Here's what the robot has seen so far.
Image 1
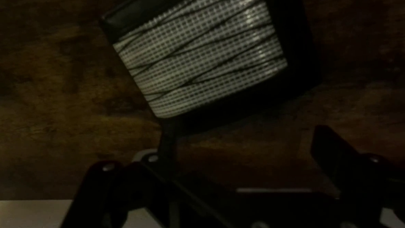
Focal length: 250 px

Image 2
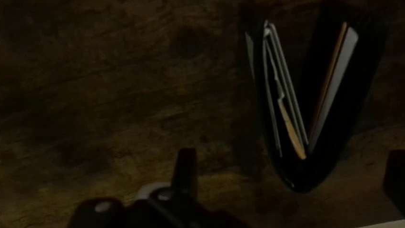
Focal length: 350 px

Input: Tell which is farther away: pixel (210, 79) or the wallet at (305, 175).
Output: pixel (210, 79)
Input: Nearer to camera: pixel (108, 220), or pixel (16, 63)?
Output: pixel (108, 220)
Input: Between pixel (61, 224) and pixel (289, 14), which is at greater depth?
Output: pixel (61, 224)
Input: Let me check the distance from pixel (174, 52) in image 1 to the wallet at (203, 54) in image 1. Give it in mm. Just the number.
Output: 17
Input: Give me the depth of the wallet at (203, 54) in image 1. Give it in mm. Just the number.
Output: 143
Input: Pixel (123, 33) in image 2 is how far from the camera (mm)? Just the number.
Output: 289
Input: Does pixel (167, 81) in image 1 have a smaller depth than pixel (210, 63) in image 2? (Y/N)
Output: Y
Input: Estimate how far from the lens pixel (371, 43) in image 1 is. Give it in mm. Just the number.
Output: 153
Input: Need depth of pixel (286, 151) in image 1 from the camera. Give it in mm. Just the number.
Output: 200
